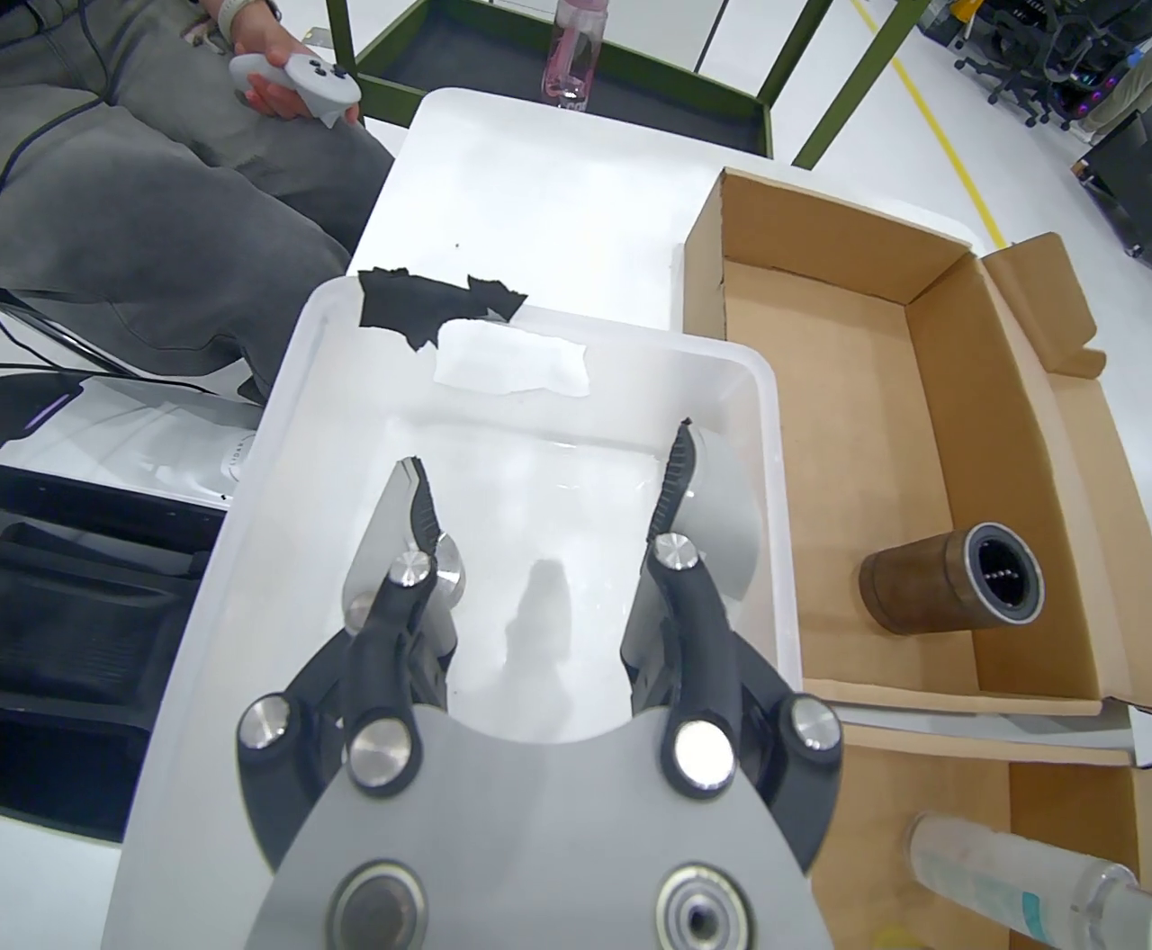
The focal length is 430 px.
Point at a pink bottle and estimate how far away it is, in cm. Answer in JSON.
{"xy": [578, 31], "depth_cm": 57.4}
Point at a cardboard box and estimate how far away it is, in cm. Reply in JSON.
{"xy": [941, 397], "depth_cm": 31.2}
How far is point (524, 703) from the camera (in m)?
0.213
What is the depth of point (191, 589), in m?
0.489
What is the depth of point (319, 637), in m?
0.210
